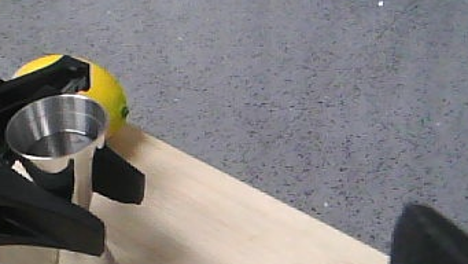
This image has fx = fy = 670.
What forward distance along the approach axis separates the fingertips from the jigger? 20 centimetres
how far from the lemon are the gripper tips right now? 34 centimetres
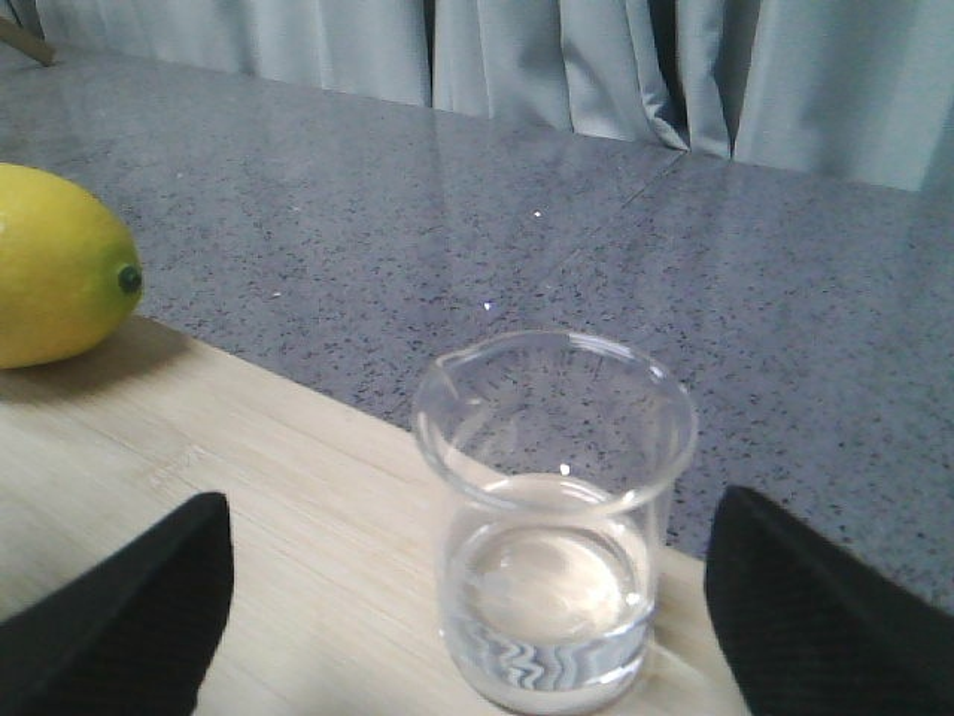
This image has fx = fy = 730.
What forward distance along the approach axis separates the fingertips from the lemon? 11 centimetres
